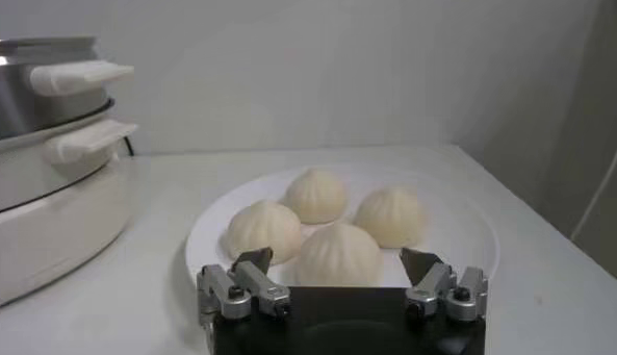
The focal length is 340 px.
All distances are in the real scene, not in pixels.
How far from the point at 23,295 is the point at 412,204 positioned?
38.6 centimetres

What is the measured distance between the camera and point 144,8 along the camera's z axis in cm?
58.4

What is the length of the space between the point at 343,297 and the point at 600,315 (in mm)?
276

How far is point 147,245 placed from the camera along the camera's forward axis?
40.3 cm

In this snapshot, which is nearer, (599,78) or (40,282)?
(40,282)

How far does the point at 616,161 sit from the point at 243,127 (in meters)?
0.79

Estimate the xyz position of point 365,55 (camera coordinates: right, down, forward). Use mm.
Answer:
(104, -221, 612)

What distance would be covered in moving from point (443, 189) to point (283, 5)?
0.40 m

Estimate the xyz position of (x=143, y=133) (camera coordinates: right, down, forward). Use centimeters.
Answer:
(-32.2, -8.6, 67.4)

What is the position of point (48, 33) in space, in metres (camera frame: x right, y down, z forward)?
(-0.454, -0.251, 0.606)

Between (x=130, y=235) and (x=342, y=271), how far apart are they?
28.2cm

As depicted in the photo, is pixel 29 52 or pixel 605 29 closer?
pixel 29 52

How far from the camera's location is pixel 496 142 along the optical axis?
0.69 meters

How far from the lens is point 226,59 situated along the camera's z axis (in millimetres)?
617

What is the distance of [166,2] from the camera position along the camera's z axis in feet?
1.90

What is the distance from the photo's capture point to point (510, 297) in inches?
12.25

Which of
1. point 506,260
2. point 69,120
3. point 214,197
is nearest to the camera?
point 69,120

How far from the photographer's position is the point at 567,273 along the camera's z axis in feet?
1.11

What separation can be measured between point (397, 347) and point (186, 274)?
0.28 metres

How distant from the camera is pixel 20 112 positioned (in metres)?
0.28

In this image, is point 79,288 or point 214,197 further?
point 214,197

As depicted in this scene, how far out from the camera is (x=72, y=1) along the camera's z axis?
583 millimetres

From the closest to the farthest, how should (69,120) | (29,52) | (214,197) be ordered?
(29,52)
(69,120)
(214,197)
